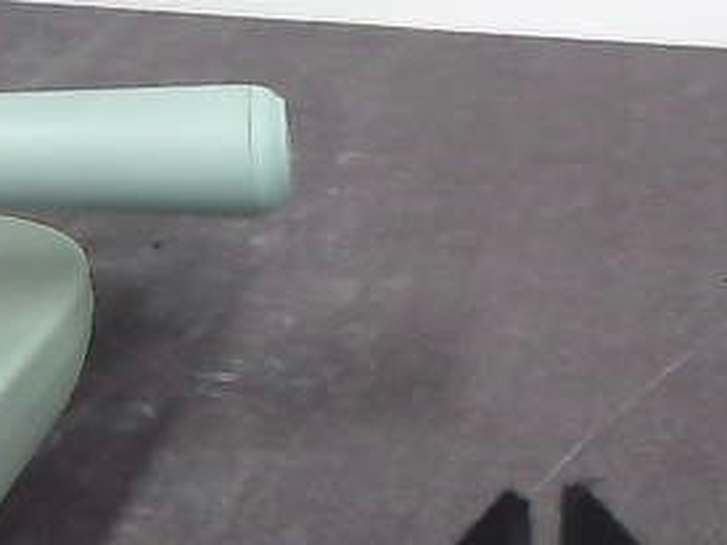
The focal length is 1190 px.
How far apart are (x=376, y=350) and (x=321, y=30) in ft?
1.18

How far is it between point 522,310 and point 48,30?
40.3 centimetres

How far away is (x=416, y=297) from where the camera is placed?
450mm

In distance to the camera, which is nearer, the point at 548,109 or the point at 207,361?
the point at 207,361

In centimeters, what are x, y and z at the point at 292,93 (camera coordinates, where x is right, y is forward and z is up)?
(-3.7, 64.0, 9.5)

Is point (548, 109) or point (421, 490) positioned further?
point (548, 109)

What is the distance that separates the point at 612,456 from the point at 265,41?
0.42 metres

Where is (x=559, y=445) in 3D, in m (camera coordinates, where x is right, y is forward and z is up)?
(0.061, 0.369, -0.054)

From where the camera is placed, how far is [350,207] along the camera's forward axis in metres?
0.52

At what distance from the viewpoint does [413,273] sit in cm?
46.7

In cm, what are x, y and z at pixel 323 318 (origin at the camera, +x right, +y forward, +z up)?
(-1.4, 43.8, -1.7)

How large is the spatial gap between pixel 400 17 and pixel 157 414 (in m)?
0.42

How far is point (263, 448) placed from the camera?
0.37 m

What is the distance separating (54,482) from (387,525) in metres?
0.10

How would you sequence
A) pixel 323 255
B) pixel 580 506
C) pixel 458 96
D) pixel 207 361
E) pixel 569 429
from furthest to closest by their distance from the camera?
pixel 458 96, pixel 323 255, pixel 207 361, pixel 569 429, pixel 580 506

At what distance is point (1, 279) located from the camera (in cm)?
35.0

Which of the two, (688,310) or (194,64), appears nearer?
(688,310)

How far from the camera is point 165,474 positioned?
0.36 meters

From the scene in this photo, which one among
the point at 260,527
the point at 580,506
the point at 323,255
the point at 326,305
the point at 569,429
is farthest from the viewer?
the point at 323,255

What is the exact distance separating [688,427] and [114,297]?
8.38 inches

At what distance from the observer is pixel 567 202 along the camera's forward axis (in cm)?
52.1

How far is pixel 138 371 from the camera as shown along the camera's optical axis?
411 mm

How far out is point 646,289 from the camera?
453 millimetres
